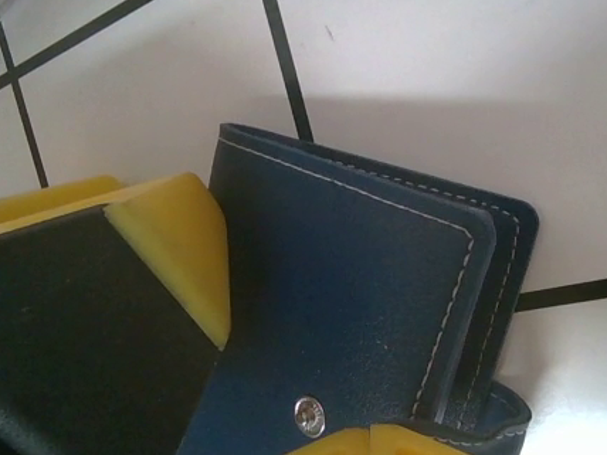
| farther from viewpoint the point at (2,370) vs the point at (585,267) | the point at (585,267) |
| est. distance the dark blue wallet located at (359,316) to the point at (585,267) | 0.048 meters |
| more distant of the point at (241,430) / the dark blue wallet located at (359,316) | the point at (241,430) |
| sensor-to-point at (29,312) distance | 0.089 meters |
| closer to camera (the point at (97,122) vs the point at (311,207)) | the point at (311,207) |
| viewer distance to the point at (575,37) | 0.106 meters |
